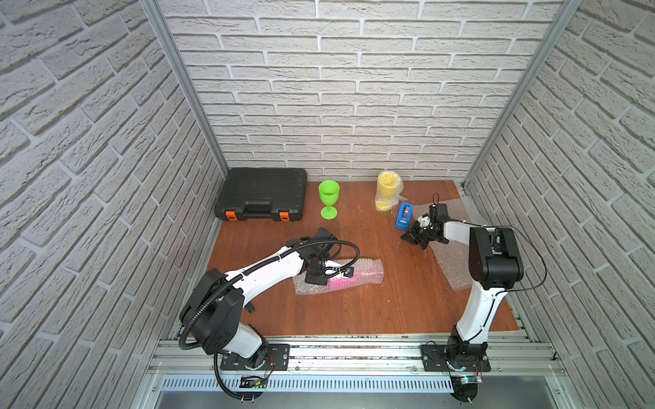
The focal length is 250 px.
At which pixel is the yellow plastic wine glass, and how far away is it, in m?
(388, 181), 1.053 m
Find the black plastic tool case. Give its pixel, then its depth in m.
(248, 193), 1.099 m
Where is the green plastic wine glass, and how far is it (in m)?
(329, 190), 1.033 m
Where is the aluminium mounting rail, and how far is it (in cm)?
(326, 363), 75.0 cm
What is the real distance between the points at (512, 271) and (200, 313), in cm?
62.4
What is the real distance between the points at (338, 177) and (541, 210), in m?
0.808
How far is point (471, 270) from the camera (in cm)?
58.4
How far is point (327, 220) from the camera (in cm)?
109.0
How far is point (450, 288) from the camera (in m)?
0.895
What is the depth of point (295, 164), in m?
1.186
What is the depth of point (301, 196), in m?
1.085
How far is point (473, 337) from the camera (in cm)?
63.4
